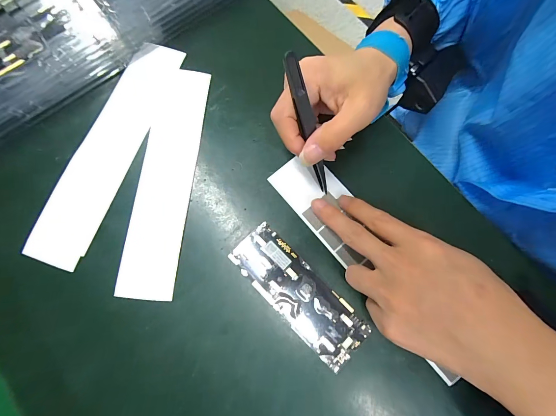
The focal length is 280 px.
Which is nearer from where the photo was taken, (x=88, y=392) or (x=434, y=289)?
(x=434, y=289)

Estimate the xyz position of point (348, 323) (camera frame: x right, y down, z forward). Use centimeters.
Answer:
(5.6, 9.1, 21.9)

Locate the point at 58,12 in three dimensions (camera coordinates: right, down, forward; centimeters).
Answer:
(-20.6, -18.4, 25.9)

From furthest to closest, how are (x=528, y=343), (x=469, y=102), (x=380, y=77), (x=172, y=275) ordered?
(x=469, y=102), (x=172, y=275), (x=380, y=77), (x=528, y=343)

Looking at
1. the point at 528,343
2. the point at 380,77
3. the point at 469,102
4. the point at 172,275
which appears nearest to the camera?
the point at 528,343

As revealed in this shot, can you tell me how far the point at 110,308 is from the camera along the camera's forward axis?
0.739ft

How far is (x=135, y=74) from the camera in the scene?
0.280m

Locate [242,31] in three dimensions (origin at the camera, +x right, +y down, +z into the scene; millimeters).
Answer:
(-36, -183, 286)

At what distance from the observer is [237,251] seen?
0.234 meters

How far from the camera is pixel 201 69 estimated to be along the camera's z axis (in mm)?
277

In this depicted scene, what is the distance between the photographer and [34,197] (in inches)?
9.89

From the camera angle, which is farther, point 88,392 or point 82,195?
point 82,195

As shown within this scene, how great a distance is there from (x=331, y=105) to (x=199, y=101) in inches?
5.46

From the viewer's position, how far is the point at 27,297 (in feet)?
0.736

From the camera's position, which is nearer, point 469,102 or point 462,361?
point 462,361

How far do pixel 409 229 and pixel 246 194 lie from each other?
0.134 meters

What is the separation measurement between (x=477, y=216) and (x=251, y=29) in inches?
11.18

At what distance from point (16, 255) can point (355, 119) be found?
0.299 metres

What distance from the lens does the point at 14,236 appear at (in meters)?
0.240

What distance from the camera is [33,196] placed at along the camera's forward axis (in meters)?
0.251

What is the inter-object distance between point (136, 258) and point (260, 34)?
0.253 metres

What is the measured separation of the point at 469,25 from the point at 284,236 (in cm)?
25.6

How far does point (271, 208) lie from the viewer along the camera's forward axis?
0.244 meters
